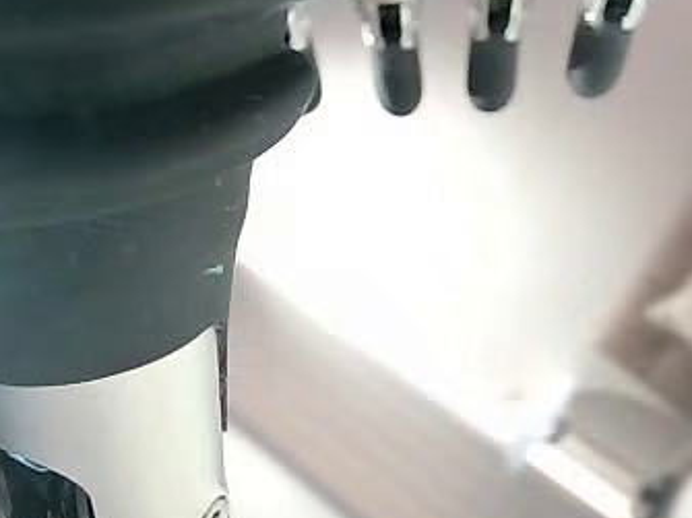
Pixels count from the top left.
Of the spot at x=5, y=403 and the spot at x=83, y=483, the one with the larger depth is the spot at x=83, y=483.
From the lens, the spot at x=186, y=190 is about seventy-four millimetres away.
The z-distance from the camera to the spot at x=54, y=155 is sixty-three millimetres.
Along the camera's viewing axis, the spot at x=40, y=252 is eighty-one millimetres out.
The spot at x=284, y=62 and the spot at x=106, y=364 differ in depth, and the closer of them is the spot at x=284, y=62.
